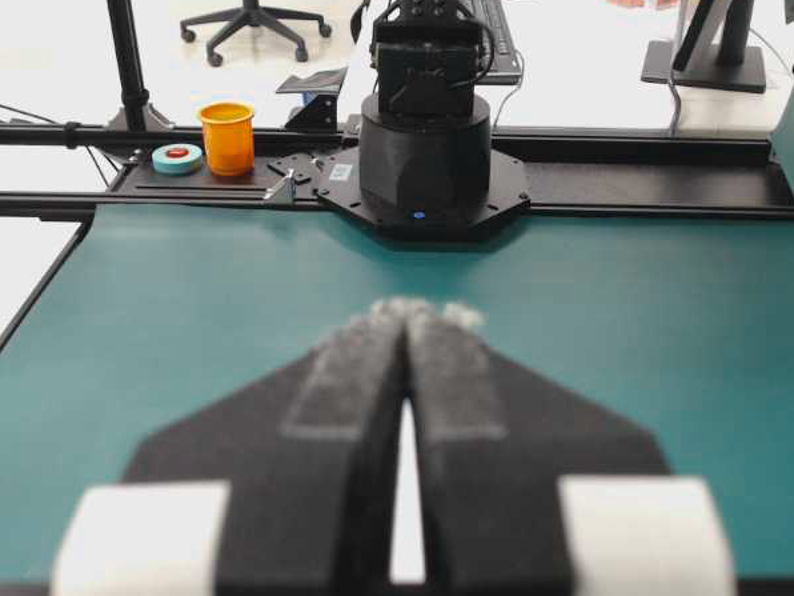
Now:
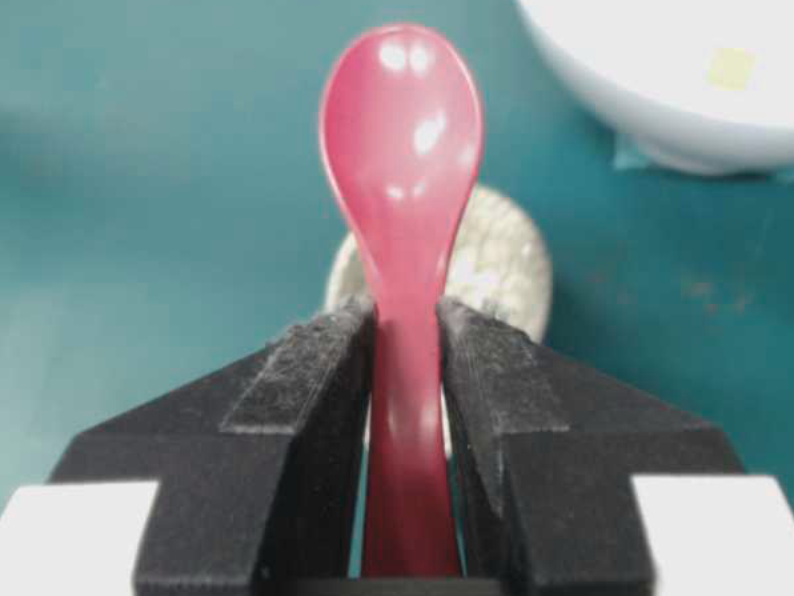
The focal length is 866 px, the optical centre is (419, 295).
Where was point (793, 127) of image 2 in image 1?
out of view
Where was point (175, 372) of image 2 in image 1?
out of view
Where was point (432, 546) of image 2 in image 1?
out of view
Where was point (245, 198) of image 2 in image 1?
out of view
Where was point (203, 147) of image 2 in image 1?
out of view
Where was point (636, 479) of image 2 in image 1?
on the gripper
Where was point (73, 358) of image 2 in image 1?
out of view
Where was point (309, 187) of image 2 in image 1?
out of view
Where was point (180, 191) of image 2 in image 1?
out of view
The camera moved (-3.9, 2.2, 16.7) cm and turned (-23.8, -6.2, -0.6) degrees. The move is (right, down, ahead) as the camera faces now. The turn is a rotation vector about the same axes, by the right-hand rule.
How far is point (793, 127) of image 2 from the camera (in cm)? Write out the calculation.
Same point in image 1: out of view, so can't triangulate
Estimated depth: about 22.0 cm
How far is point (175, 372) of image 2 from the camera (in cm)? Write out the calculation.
Same point in image 1: out of view, so can't triangulate
Estimated depth: about 26.4 cm
